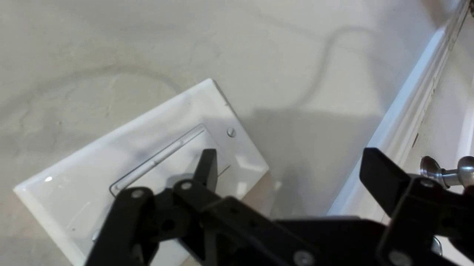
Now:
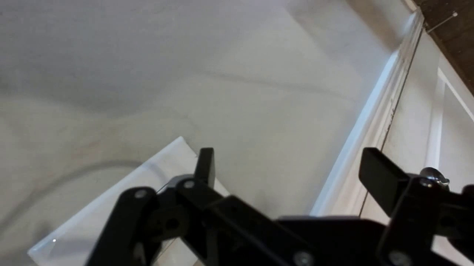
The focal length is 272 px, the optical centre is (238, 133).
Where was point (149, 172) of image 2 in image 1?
[170, 114]
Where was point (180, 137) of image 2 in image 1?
[209, 79]
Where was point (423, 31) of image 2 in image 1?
[469, 13]
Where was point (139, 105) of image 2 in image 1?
[163, 33]
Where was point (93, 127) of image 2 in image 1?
[106, 48]
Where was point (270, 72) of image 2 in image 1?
[313, 23]
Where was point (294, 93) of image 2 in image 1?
[337, 52]
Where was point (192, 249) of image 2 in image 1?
on the gripper
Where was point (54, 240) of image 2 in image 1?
[49, 178]
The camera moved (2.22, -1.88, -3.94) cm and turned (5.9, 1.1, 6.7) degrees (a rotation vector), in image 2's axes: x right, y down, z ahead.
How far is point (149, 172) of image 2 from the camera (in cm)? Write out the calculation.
In image 1: (170, 114)
Lens distortion: small
With the camera's turn undone = (170, 114) rotated by (-5.9, -1.1, -6.7) degrees = (164, 150)
Parallax in y = 150 − 172 = -22 px
Pixels from centre = 150 − 133 = 17 px
Depth = (focal length × move down − pixels from centre × move ahead) / parallax = (272 × (-1.88) − 17 × (-3.94)) / (-22) = (-511.36 − (-66.98)) / (-22) = -444.38 / (-22) = 20.2 cm
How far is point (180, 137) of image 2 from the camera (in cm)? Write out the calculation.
In image 1: (209, 79)
Lens distortion: small
With the camera's turn undone = (209, 79) rotated by (-5.9, -1.1, -6.7) degrees = (200, 111)
Parallax in y = 111 − 137 = -26 px
Pixels from centre = 111 − 133 = -22 px
Depth = (focal length × move down − pixels from centre × move ahead) / parallax = (272 × (-1.88) − (-22) × (-3.94)) / (-26) = (-511.36 − 86.68) / (-26) = -598.04 / (-26) = 23.0 cm
